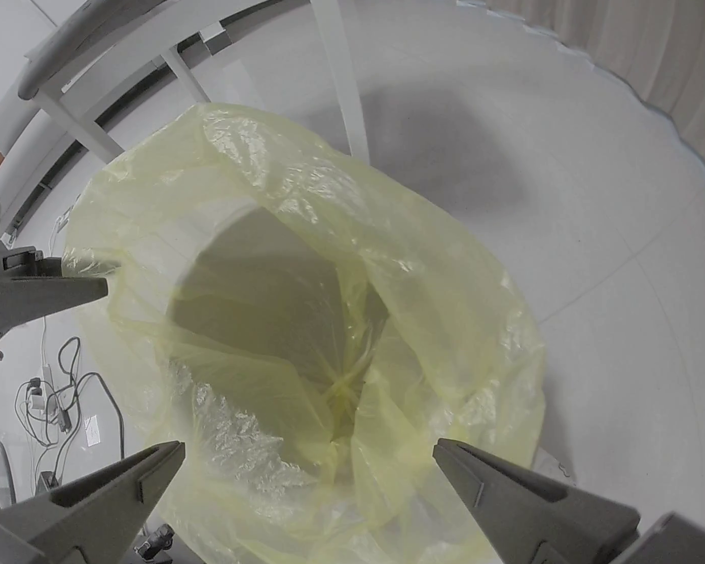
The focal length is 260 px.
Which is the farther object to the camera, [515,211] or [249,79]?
[249,79]

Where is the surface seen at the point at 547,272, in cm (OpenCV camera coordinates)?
(32.1, -2.3, 39.1)

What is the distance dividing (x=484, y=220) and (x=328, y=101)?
0.52m

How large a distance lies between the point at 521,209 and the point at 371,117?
394 mm

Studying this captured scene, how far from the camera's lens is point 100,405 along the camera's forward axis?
404 mm

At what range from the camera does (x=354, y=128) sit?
0.33 m

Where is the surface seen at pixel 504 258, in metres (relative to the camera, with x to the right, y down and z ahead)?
(0.248, -0.041, 0.410)

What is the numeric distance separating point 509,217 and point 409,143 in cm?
25.4

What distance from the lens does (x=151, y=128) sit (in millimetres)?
862

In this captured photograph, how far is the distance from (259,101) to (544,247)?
0.85 meters

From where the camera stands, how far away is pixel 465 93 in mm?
593

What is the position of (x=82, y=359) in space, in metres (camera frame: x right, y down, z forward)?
(-0.733, 0.194, 0.463)

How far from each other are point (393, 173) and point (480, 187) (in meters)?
0.17

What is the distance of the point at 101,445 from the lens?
1.195ft

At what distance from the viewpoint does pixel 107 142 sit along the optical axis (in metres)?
0.25

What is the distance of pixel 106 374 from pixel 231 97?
38.37 inches

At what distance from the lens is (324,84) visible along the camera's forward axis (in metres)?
0.70

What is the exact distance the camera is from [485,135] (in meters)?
0.52

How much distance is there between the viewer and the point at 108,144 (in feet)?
0.83
